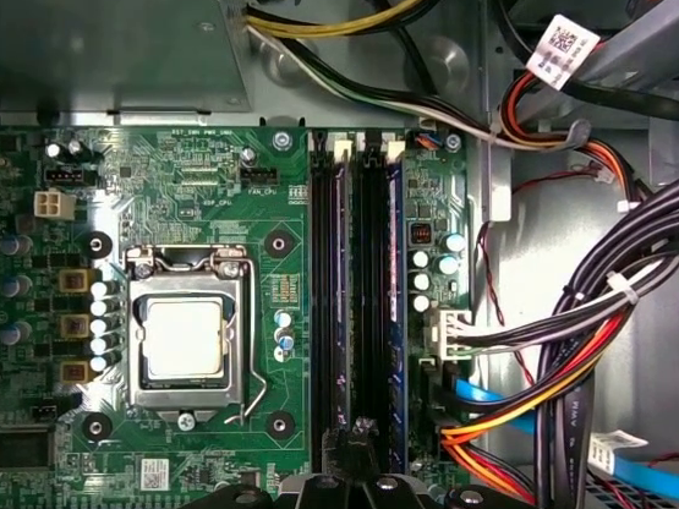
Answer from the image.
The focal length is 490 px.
Input: Please tell me whether the spot at (447,218) or the spot at (404,373) is farther from the camera.
Output: The spot at (447,218)
Input: In this picture, how far from the camera is the bluish stick @ (393,291)?
Output: 0.187 m
Input: Please tell me the depth of the spot at (51,202) as seen from the camera.
Output: 0.185 m
Input: How far off is the spot at (133,285) from whoever took this picture?
Output: 0.191 m
Input: Depth to the spot at (267,386), please.
Output: 0.199 m
Input: Estimate the real-world distance between the spot at (92,415) and the bluish stick @ (393,291).
Output: 0.133 m
Input: Range to the spot at (92,415)?
Output: 0.193 m
Input: Estimate how far from the lens the spot at (377,7) is.
Output: 0.220 m
